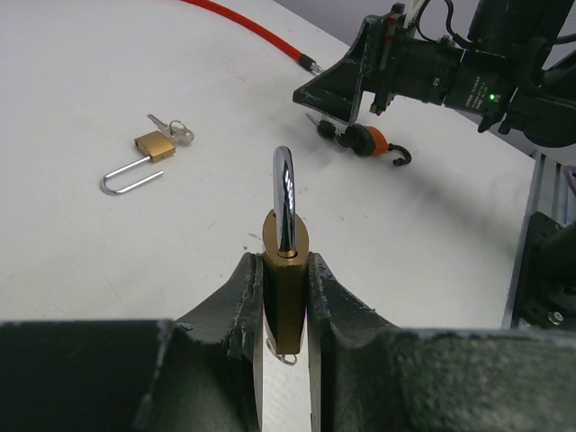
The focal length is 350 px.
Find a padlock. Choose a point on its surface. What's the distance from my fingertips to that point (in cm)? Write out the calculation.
Where the fingertips would meet: pixel (288, 262), depth ~ 14.9 cm
Padlock: pixel (286, 297), depth ~ 12.3 cm
Ahead = object depth - fingertip depth = 12.3 - 14.9 = -2.6 cm
Right of the fingertips ~ -0.1 cm
Down from the fingertips ~ 0.9 cm
Straight-line distance = sqrt(ahead**2 + right**2 + down**2) = sqrt((-2.6)**2 + (-0.1)**2 + 0.9**2) = 2.8 cm
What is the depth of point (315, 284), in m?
0.106
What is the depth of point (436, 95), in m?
0.353
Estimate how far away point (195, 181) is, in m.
0.339
